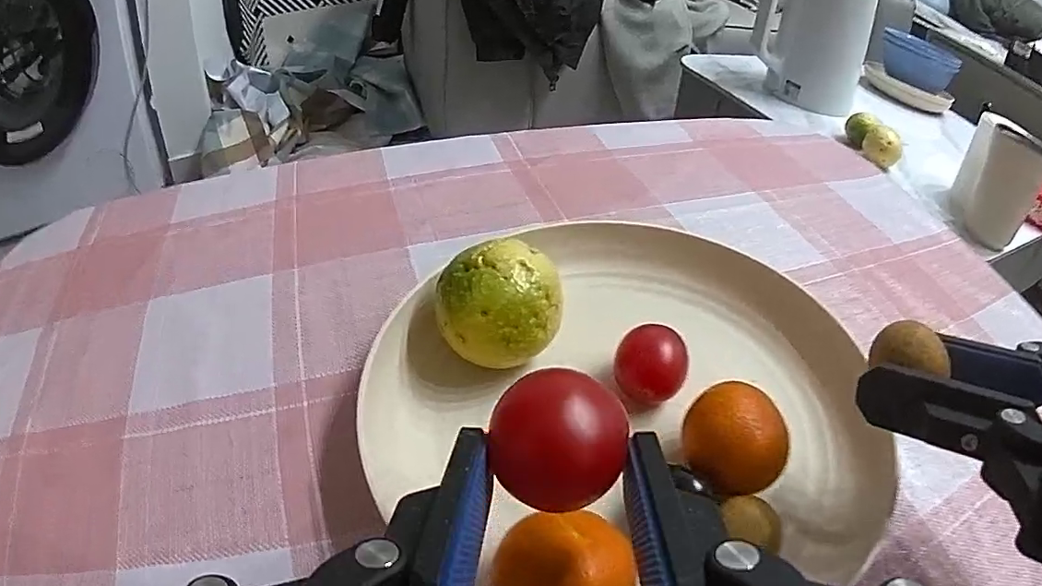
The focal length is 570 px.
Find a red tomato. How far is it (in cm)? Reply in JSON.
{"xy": [560, 430], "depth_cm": 11.2}
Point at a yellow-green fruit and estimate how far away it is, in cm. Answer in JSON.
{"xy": [498, 301], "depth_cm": 19.6}
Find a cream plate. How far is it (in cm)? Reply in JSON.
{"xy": [749, 322], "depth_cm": 25.2}
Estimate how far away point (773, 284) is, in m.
0.25
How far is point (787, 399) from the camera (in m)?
0.22
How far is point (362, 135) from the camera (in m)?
1.26
